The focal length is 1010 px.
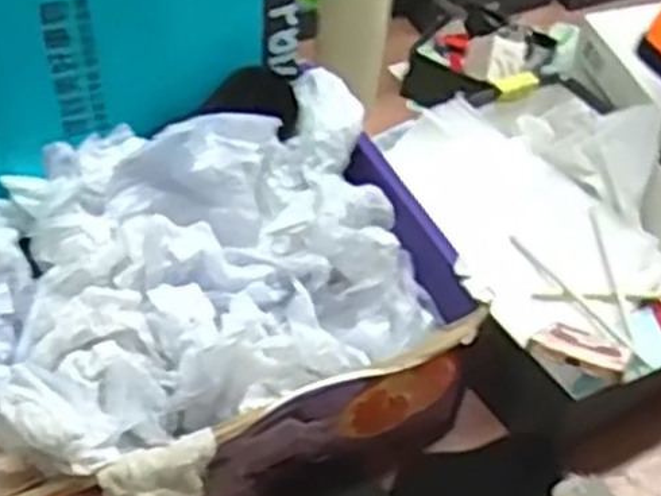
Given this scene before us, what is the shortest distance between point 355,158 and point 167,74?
0.158m

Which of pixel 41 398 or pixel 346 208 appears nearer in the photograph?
pixel 41 398

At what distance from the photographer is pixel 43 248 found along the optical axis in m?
0.673

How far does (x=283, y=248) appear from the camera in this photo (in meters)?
0.744

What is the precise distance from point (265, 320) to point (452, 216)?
272 mm

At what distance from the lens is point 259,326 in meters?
0.690

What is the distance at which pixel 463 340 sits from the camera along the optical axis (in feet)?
2.294

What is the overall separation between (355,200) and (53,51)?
0.241 meters

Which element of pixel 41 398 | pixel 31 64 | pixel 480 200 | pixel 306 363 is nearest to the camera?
pixel 41 398

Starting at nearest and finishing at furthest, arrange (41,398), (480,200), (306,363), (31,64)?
(41,398) < (306,363) < (31,64) < (480,200)

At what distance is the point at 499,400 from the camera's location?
2.654 feet

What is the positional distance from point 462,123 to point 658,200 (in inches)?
7.49

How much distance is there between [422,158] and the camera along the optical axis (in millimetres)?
916

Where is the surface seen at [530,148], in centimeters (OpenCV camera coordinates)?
(18.4, -9.0, 94.7)

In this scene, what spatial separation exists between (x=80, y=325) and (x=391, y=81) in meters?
0.551

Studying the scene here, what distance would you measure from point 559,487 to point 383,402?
0.476ft

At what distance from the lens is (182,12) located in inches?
30.31

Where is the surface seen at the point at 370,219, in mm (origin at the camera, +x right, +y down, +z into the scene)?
(29, -20, 741)

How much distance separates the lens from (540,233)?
35.46 inches

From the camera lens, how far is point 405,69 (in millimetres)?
1085

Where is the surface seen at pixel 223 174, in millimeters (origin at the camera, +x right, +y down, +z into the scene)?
(-75, -50, 719)

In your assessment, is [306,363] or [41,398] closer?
[41,398]
